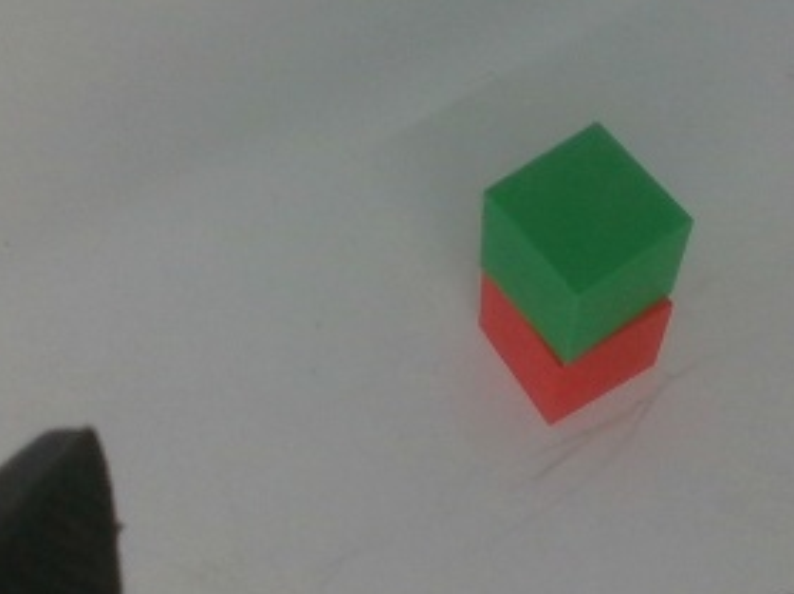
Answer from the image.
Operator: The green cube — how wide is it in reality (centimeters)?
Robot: I'd put it at 6.5 cm.
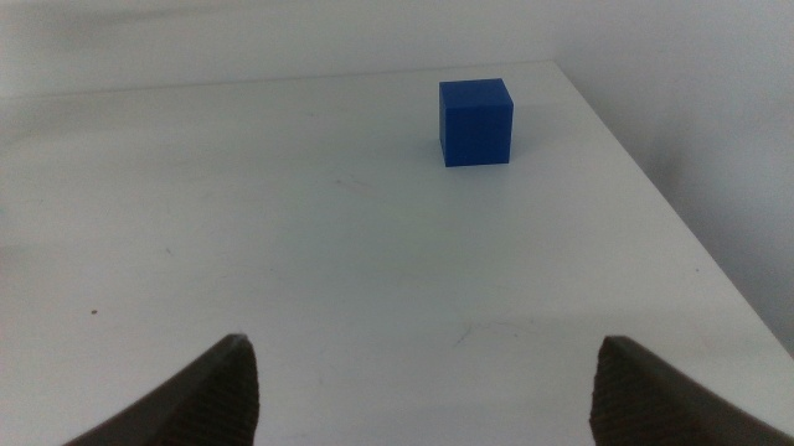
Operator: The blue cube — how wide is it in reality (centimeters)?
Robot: I'd put it at 5.4 cm.
